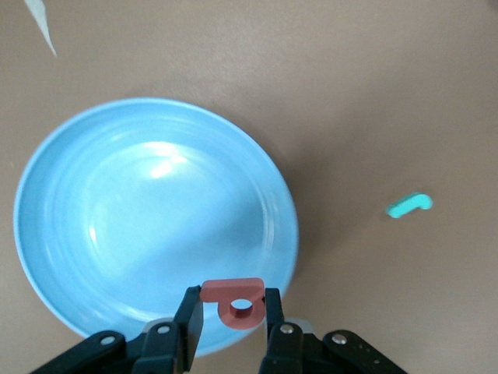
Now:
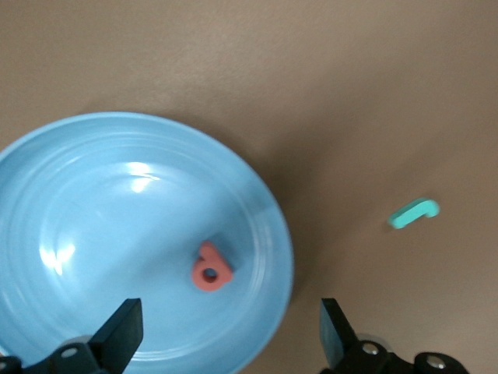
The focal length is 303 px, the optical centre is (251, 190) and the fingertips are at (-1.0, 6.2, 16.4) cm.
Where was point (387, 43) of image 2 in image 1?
[392, 52]
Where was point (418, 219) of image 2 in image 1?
[412, 211]
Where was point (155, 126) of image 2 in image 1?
[187, 113]
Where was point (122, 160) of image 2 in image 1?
[156, 141]
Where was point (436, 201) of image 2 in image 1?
[430, 196]
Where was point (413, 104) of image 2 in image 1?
[413, 107]
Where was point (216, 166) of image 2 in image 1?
[237, 152]
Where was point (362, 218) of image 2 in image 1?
[362, 207]
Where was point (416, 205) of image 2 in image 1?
[412, 198]
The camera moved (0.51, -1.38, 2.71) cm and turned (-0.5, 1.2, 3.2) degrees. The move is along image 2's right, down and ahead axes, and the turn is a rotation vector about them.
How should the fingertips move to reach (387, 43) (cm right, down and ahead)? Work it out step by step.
In image 1: (392, 52)
Lens distortion: small
Without the rotation = (392, 52) rotated by (0.5, -1.2, -3.2) degrees = (377, 43)
Parallax in x = 377 - 387 = -10 px
Pixels from centre = 377 - 251 = 126 px
Depth = (focal length * move right - pixels from centre * move ahead) / parallax = (303 * 0.51 - 126 * 2.71) / (-10) = (154.53 - 341.46) / (-10) = -186.93 / (-10) = 18.7 cm
Right of the camera: about 8.5 cm
Down from the camera: about -9.1 cm
From the fingertips = (right, down, depth) - fingertips = (8.5, -9.1, 18.7) - (-1.0, 6.2, 16.4) = (9.5, -15.3, 2.3) cm
If I closed now, would that point be between the fingertips? no
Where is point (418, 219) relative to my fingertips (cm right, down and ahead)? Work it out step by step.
In image 1: (412, 211)
Lens distortion: small
Without the rotation = (412, 211) rotated by (0.5, -1.2, -3.2) degrees = (405, 199)
Parallax in y = 199 - 219 = -20 px
Pixels from centre = 199 - 190 = 9 px
Depth = (focal length * move down - pixels from centre * move ahead) / parallax = (303 * (-1.38) - 9 * 2.71) / (-20) = (-418.14 - 24.39) / (-20) = -442.53 / (-20) = 22.1 cm
Right of the camera = (x - centre x) * depth / focal length = (418 - 251) * 22.1 / 303 = 12.2 cm
Down from the camera = (y - centre y) * depth / focal length = (219 - 190) * 22.1 / 303 = 2.1 cm
From the fingertips = (right, down, depth) - fingertips = (12.2, 2.1, 22.1) - (-1.0, 6.2, 16.4) = (13.2, -4.1, 5.7) cm
If I closed now, would that point be between the fingertips? no
